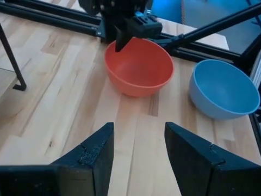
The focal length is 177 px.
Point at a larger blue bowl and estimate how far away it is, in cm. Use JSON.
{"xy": [224, 89], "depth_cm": 43.3}
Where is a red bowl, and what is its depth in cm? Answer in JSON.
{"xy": [140, 65], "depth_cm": 43.5}
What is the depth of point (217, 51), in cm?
53.0
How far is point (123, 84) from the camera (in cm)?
33.7
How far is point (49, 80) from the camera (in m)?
0.389
